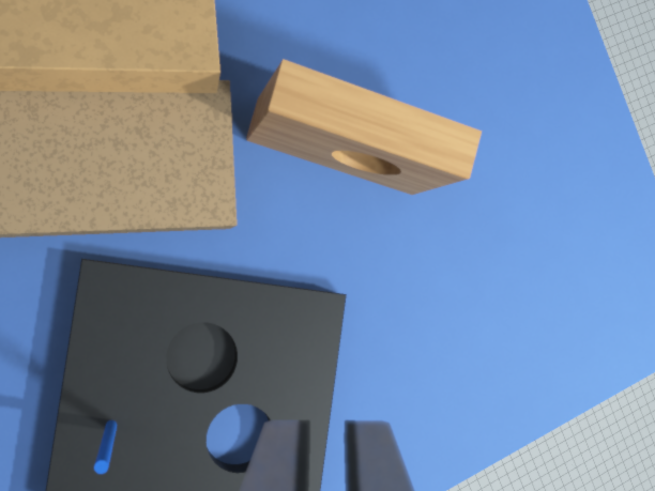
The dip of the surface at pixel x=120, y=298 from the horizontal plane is 0 degrees.
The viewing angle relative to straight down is 15 degrees.
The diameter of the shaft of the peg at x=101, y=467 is 0.4 cm.
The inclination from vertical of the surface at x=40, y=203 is 90 degrees.
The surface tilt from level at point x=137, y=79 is 76 degrees.
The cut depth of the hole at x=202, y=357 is 0.9 cm.
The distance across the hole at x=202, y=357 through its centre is 3.0 cm.
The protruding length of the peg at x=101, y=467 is 6.2 cm.
